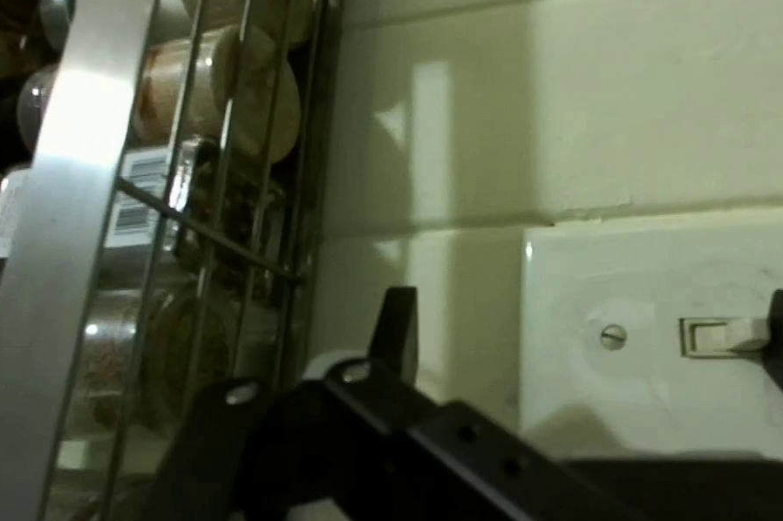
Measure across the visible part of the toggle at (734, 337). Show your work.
True size ~ 2.3 cm
Opposite edges: (679, 338), (771, 337)
Size in the image = sqrt((771 - 679)**2 + (338 - 337)**2) = 92 px
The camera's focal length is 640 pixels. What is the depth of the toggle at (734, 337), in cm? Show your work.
Depth = focal length * true size / size in the image = 640 * 2.3 / 92 = 16.0 cm
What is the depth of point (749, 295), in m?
0.17
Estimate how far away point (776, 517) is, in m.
0.08
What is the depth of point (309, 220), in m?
0.22
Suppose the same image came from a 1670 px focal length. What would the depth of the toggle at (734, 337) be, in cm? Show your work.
Depth = focal length * true size / size in the image = 1670 * 2.3 / 92 = 41.7 cm
